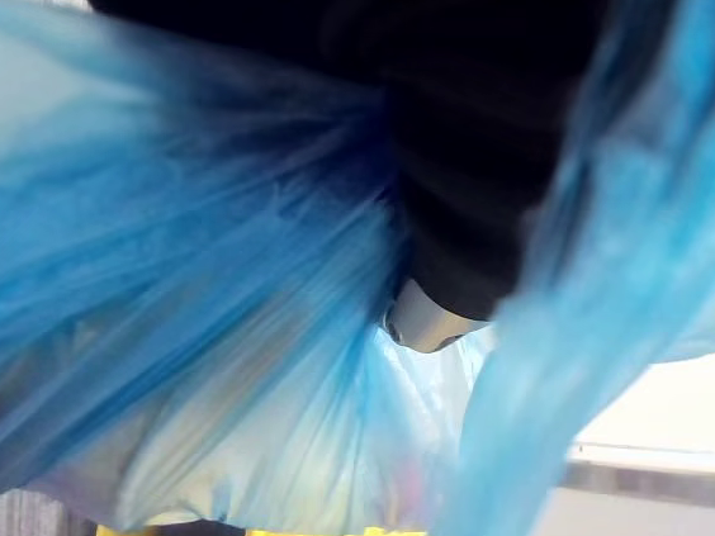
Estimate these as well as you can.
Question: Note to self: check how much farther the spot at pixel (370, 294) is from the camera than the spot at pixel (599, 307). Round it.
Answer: 0.03 m

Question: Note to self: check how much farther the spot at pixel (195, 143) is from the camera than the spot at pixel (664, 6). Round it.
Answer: 0.04 m

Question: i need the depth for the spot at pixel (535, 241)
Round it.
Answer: 0.07 m

